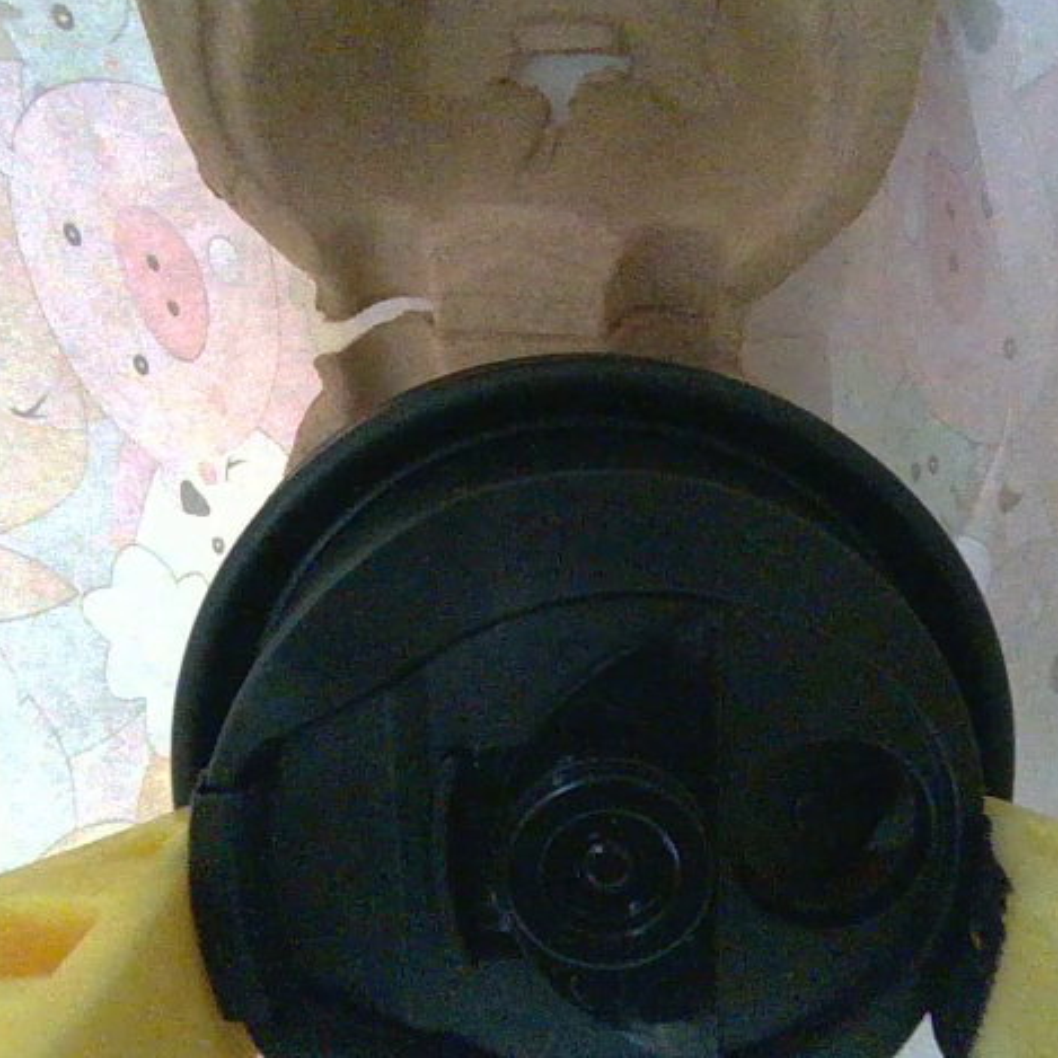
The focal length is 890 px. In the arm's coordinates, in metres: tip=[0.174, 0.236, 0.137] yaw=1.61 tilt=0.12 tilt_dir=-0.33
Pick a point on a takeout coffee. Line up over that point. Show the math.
Takeout coffee: pixel (601, 743)
Where the gripper would land: (592, 853)
Error right in the image ≈ 0.001 m
Error up in the image ≈ 0.023 m
Image right, in the arm's axes = (cos(yaw), sin(yaw)) = (cos(1.61), sin(1.61)) = (-0.039, 0.999)
Image up, in the arm's axes = (-sin(yaw), cos(yaw)) = (-0.999, -0.039)
Move = error right × image right + error up × image up = 0.001 × (-0.039, 0.999) + 0.023 × (-0.999, -0.039) = (-0.023, 0.000) m
Target = tip + move = (0.174, 0.236) + (-0.023, 0.000) = (0.151, 0.236) m
Distance to move = √((-0.023)² + 0.000²) = 0.023 m
Lined up before moving (within 0.02 m)? 0.023 ≥ 0.02, so no
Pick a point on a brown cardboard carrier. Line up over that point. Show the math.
Brown cardboard carrier: pixel (544, 134)
Where the gripper would land: (592, 853)
Error right in the image ≈ -0.009 m
Error up in the image ≈ 0.058 m
Image right, in the arm's axes = (cos(yaw), sin(yaw)) = (cos(1.61), sin(1.61)) = (-0.039, 0.999)
Image up, in the arm's axes = (-sin(yaw), cos(yaw)) = (-0.999, -0.039)
Move = error right × image right + error up × image up = -0.009 × (-0.039, 0.999) + 0.058 × (-0.999, -0.039) = (-0.058, -0.011) m
Target = tip + move = (0.174, 0.236) + (-0.058, -0.011) = (0.116, 0.225) m
Distance to move = √((-0.058)² + (-0.011)²) = 0.059 m
Lined up before moving (within 0.02 m)? 0.059 ≥ 0.02, so no
